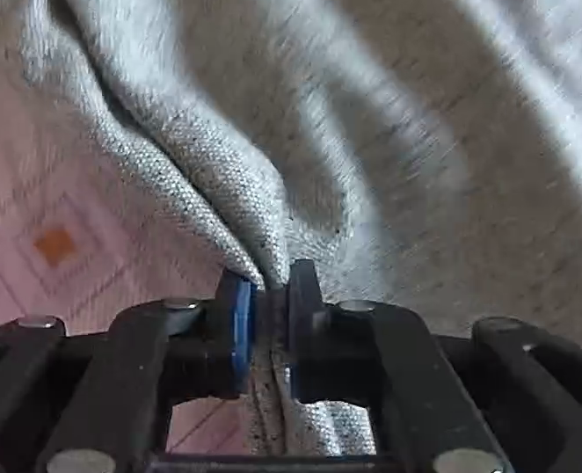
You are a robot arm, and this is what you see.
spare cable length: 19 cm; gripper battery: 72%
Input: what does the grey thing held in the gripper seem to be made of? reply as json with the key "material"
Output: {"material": "fabric"}
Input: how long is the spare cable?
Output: 19 cm
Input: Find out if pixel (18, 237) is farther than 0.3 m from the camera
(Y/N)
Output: N
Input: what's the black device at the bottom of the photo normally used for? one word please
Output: gripping
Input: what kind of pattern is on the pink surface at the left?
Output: it has a diamond pattern with an orange patch in the middle of one diamond.
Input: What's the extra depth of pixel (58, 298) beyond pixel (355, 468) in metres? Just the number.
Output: 0.106
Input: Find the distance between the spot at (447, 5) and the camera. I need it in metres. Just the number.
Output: 0.176
